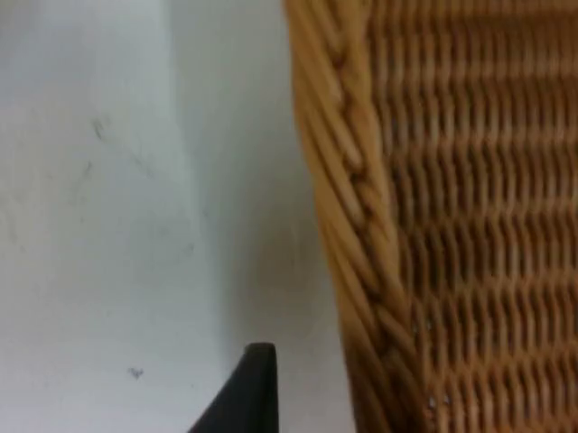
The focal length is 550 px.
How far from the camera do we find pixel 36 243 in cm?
15.5

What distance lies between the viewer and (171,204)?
16.8cm

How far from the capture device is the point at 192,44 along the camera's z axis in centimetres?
17.6

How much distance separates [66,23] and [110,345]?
9.5 cm

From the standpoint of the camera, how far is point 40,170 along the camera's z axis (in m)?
0.158

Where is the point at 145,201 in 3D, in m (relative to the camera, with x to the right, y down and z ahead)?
(-0.044, -0.007, 0.166)

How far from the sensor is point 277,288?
0.575ft

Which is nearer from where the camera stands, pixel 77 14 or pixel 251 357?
pixel 251 357

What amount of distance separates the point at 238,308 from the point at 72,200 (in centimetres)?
5.8

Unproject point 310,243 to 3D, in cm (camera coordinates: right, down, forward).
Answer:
(0.6, 0.5, 18.0)

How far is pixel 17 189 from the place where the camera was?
0.156 metres

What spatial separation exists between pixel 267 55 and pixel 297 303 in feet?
0.270

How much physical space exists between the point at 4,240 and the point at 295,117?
0.094 metres

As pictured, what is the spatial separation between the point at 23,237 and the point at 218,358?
6.5 centimetres

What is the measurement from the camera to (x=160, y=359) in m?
0.162

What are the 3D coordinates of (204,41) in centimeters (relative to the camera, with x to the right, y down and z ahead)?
(-2.8, -5.9, 17.8)

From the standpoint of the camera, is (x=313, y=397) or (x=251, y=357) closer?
(x=251, y=357)

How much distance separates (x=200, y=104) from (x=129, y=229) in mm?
45

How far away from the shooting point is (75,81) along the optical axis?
164 millimetres

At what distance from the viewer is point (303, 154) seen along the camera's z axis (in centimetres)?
18.2

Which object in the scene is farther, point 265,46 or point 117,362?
point 265,46
